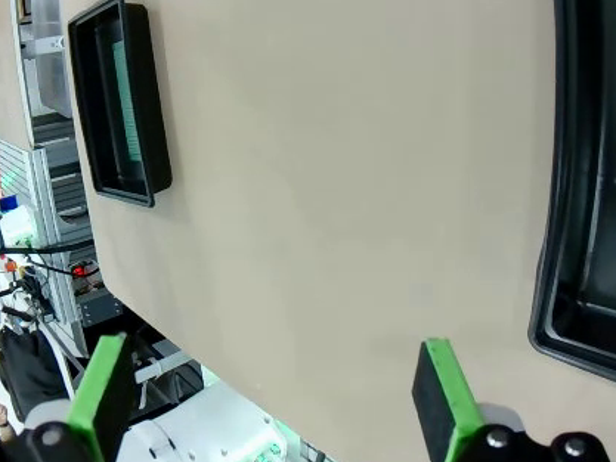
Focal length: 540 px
- how far away is the spot at pixel (547, 346) from the camera in this shot
- 20.2 centimeters
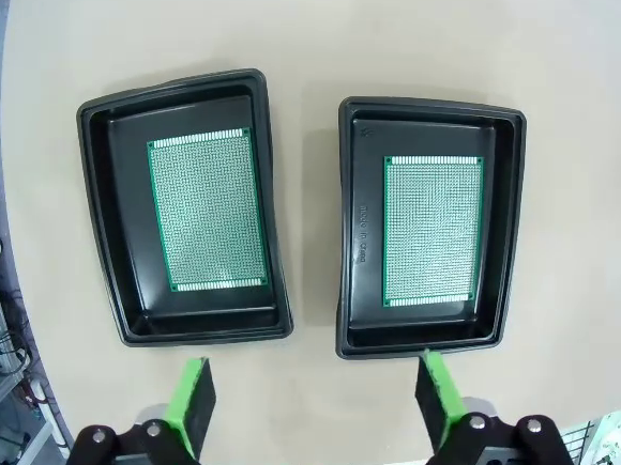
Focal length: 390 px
- how far away is the spot at pixel (564, 264) from the camera in this shot
- 30.5 centimeters
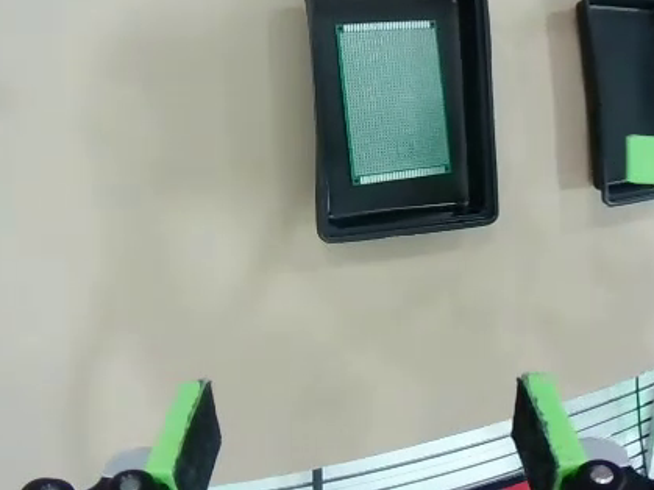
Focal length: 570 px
- how far away is the spot at pixel (202, 481) from the camera in this shot
- 12.5 centimeters
